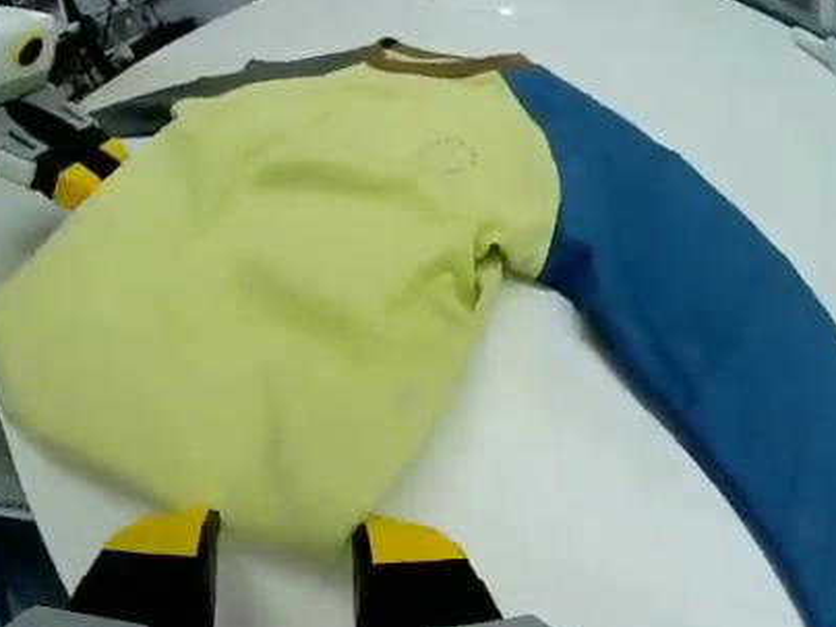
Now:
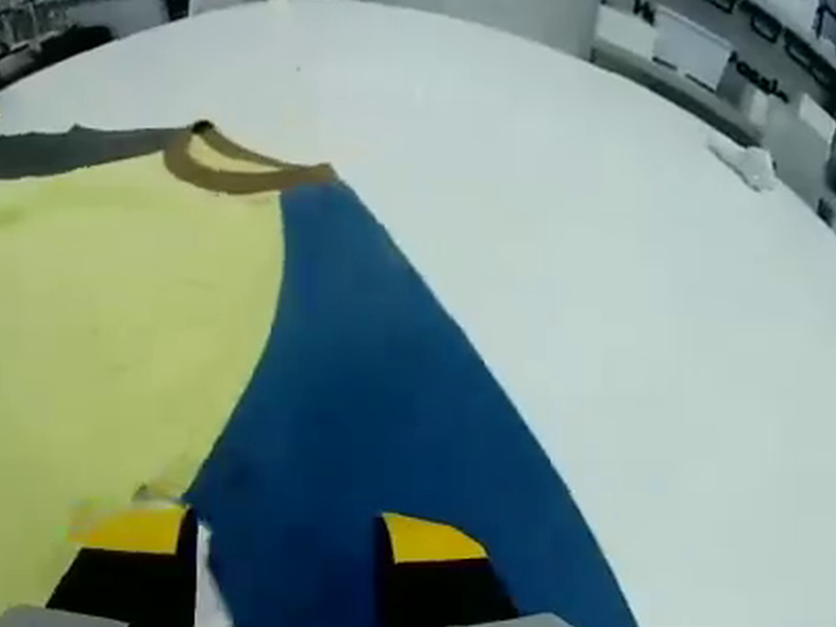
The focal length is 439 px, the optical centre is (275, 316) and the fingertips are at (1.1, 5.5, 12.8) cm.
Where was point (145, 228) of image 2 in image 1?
[388, 107]
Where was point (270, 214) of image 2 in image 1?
[497, 88]
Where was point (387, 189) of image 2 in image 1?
[574, 71]
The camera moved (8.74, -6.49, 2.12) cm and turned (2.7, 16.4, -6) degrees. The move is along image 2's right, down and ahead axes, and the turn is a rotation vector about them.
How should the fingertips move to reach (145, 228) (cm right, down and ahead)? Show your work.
In image 1: (388, 107)
Lens distortion: too large to triangulate
Depth ≈ 25.0 cm
Right of the camera ≈ -7.7 cm
Down from the camera ≈ -5.3 cm
From the fingertips = (right, down, depth) - fingertips = (-7.7, -5.3, 25.0) - (1.1, 5.5, 12.8) = (-8.8, -10.8, 12.2) cm
Between the fingers? no
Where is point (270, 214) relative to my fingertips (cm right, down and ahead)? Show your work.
In image 1: (497, 88)
Lens distortion: too large to triangulate
Depth ≈ 25.0 cm
Right of the camera ≈ -0.3 cm
Down from the camera ≈ -6.0 cm
From the fingertips = (right, down, depth) - fingertips = (-0.3, -6.0, 25.0) - (1.1, 5.5, 12.8) = (-1.4, -11.5, 12.2) cm
Between the fingers? no
